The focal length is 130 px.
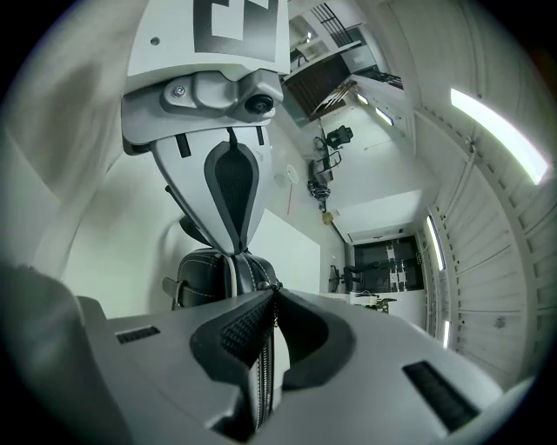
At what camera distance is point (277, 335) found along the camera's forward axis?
1.412 ft

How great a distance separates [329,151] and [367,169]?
1266 mm

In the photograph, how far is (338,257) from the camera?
3.609 metres

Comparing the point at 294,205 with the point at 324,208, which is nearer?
the point at 294,205

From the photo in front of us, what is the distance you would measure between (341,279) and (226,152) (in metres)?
3.559

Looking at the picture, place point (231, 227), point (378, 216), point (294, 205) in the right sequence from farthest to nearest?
1. point (378, 216)
2. point (294, 205)
3. point (231, 227)

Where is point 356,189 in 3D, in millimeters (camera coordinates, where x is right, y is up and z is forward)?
(1939, 831, 2961)

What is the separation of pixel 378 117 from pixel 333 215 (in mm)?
3910

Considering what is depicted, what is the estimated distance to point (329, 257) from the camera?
3.112m

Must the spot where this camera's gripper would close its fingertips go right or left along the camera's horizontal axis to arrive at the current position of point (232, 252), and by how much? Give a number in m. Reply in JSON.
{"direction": "left", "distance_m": 0.037}

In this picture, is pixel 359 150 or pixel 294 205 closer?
pixel 294 205

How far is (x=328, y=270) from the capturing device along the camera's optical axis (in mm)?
2925

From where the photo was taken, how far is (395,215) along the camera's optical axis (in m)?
2.902

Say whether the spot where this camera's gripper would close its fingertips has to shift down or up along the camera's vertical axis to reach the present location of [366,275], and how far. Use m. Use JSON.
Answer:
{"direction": "down", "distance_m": 1.730}

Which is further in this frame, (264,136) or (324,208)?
(324,208)

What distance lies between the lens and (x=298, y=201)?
246.8 cm

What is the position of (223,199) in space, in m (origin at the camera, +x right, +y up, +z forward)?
(-0.048, 0.020, 0.107)

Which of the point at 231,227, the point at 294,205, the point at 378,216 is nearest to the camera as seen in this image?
the point at 231,227

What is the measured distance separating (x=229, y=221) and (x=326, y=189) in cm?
302.3

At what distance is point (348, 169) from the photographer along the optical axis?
3.264 metres

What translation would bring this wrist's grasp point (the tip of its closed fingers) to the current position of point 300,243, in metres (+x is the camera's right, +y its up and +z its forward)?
(0.101, -0.037, 0.452)

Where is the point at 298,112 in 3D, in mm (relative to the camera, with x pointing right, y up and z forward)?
(647, 3558, 3465)

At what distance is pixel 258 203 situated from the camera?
4.99 inches

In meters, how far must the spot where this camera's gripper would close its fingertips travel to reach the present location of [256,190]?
0.087

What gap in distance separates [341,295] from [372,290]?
3.371 metres

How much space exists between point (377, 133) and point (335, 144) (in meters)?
1.470

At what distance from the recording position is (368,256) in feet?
13.541
